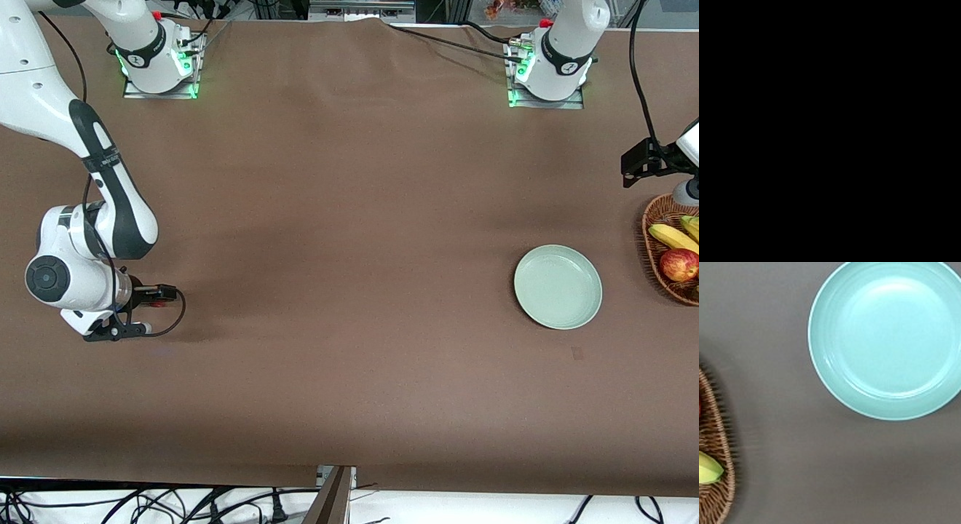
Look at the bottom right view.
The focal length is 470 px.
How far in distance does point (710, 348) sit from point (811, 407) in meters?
0.143

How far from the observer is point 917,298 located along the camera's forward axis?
52.8 cm

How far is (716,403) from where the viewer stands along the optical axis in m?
0.573

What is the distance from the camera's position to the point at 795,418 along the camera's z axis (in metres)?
0.590

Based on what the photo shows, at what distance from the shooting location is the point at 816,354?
54.5 cm

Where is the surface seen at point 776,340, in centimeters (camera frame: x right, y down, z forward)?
(-6.3, -6.4, 57.4)

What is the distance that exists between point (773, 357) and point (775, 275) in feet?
0.318

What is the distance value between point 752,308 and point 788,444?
6.83 inches

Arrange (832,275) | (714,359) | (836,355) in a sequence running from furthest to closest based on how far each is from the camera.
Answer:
(714,359), (836,355), (832,275)

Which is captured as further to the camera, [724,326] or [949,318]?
[724,326]

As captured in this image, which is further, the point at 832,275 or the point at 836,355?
the point at 836,355

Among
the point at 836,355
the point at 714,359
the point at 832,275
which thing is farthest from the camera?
the point at 714,359

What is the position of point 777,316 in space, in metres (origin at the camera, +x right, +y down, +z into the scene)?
(-0.061, -0.092, 0.568)

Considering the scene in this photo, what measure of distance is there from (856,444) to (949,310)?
0.656ft

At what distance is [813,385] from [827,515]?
17.1 cm

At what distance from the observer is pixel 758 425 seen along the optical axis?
0.601 metres

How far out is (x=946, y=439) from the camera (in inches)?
22.02

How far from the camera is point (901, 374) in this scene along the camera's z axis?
54.8 centimetres

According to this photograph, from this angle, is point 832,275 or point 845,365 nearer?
point 832,275

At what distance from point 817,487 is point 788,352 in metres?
0.176

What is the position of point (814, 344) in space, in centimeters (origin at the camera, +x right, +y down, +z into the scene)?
(-1.7, -5.7, 54.3)

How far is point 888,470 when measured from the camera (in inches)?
22.87

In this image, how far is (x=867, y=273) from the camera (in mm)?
530
